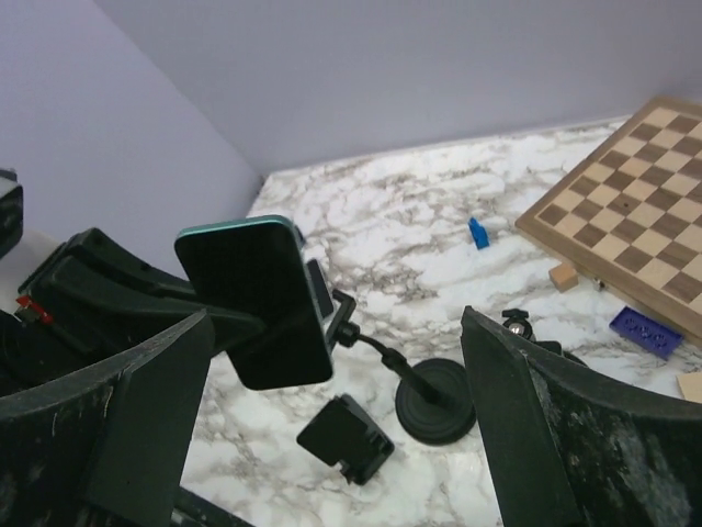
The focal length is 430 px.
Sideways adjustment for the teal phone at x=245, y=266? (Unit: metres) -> 0.057 metres to the left.
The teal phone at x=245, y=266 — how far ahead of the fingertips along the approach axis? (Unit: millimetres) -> About 83 millimetres.
